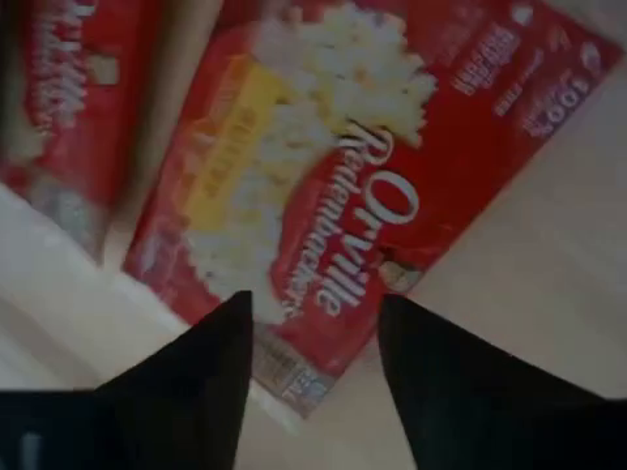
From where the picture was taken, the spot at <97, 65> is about 13.7 centimeters away.
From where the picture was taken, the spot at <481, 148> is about 11.6 centimeters away.
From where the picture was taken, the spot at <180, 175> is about 15.2 centimeters away.
